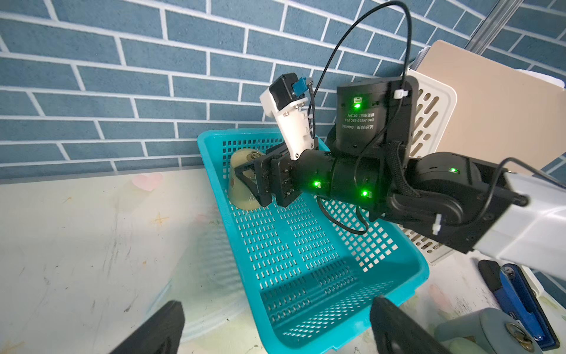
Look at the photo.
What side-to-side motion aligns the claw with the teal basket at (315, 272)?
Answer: right by 68 mm
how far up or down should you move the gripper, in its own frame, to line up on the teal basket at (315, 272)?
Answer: down by 192 mm
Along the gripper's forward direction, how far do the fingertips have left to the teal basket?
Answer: 187 mm
